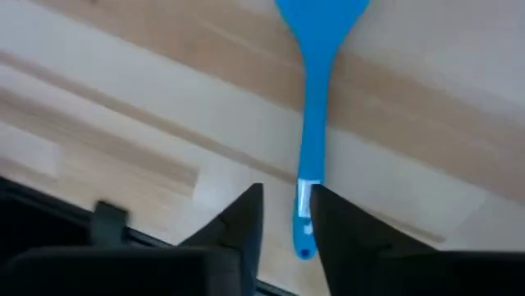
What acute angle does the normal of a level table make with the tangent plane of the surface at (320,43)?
Approx. 84°
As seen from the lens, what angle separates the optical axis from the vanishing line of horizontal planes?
Approx. 60°
